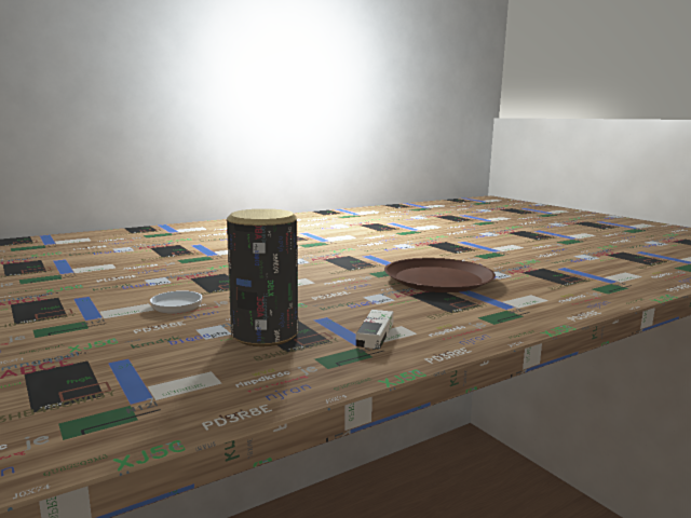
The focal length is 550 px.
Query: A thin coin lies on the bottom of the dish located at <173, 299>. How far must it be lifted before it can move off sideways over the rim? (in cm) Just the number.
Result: 0.7
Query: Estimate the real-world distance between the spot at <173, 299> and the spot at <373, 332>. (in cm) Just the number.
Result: 25.9
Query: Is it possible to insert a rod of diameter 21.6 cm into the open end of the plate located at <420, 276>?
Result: No
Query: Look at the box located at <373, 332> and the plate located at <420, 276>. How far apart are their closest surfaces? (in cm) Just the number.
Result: 11.0
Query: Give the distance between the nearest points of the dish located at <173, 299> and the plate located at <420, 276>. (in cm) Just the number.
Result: 23.7
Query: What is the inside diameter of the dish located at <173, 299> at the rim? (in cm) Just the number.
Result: 5.4
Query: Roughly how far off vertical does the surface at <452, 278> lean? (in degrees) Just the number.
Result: 90
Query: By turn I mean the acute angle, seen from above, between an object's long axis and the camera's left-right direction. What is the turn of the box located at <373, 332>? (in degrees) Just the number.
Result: 75
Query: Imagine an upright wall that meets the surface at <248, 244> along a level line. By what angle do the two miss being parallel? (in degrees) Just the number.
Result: 0
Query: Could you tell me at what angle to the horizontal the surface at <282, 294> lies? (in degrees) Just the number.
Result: 90
